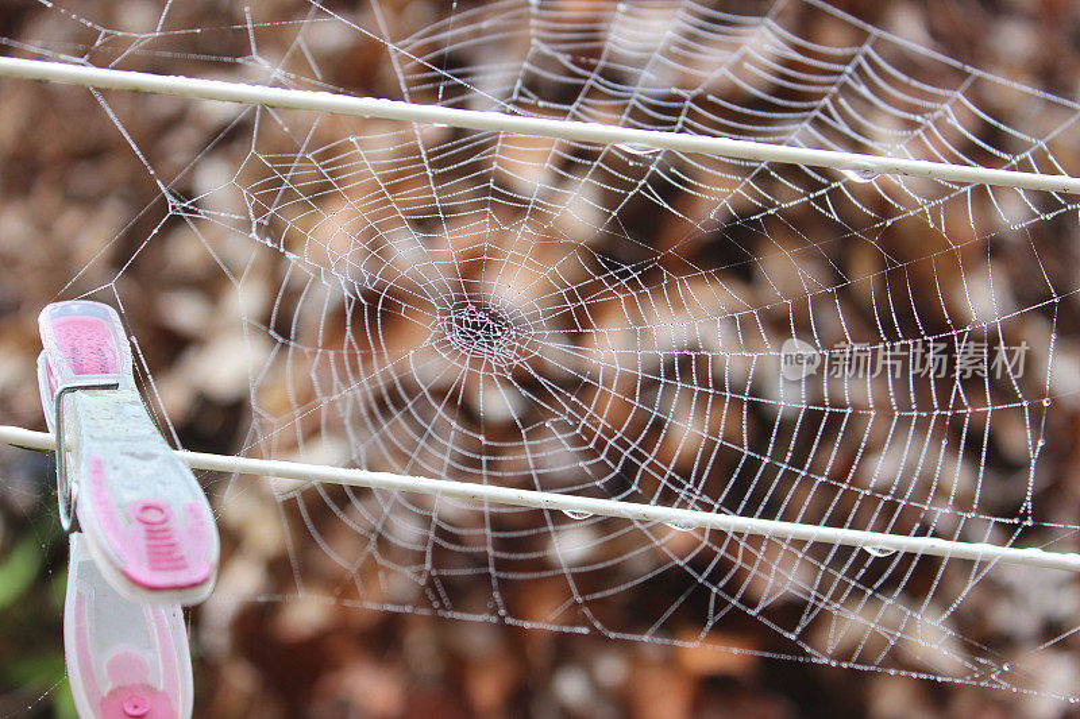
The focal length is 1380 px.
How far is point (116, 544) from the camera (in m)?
0.287
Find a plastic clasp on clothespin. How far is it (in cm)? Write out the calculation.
Location: (122, 463)
Edges: (54, 304), (181, 603)
Span in the image = sqrt((181 - 54)^2 + (603 - 304)^2) = 325 px
Actual span: about 7.0 cm
Depth = focal length * actual span / span in the image = 1380 * 7.0 / 325 = 29.7 cm
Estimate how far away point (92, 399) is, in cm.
31.6
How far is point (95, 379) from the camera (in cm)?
31.9
